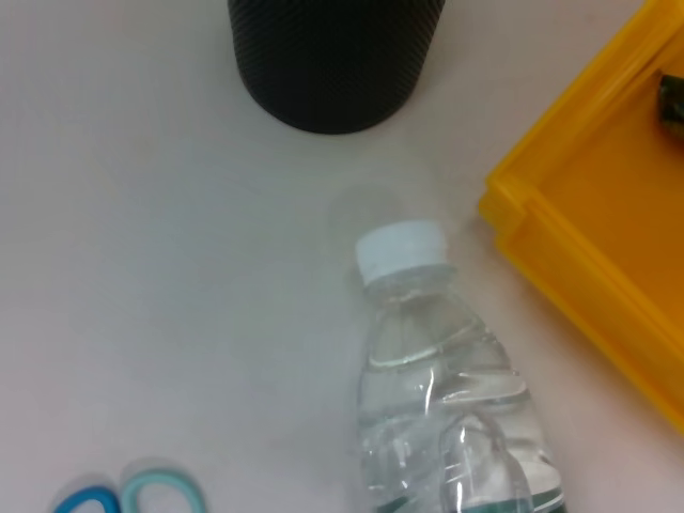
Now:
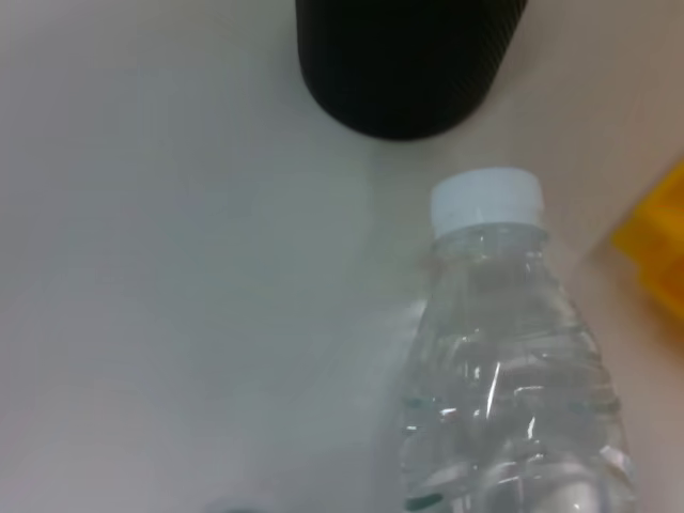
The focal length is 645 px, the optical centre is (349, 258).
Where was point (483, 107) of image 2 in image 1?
[412, 104]
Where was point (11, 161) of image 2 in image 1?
out of view
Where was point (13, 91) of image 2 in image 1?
out of view
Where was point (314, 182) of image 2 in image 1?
[250, 174]
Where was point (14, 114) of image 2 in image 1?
out of view
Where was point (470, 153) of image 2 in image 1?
[399, 148]
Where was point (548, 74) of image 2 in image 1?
[475, 73]
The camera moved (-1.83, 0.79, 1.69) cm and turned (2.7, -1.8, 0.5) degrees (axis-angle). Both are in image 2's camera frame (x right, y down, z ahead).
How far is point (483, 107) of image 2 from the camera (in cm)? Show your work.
Match in image 1: (412, 104)
Lens distortion: small
Corrected for the turn = (412, 104) rotated by (-2.7, 1.8, -0.5) degrees = (431, 135)
Parallax in x = 431 - 483 = -52 px
Pixels from centre = 431 - 349 = 82 px
Depth = (focal length * move right - pixels from centre * move ahead) / parallax = (645 * (-1.83) - 82 * 1.69) / (-52) = (-1180.35 - 138.58) / (-52) = -1318.93 / (-52) = 25.4 cm
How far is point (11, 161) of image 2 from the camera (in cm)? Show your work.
Match in image 1: out of view, so can't triangulate
Estimated depth: about 24.4 cm
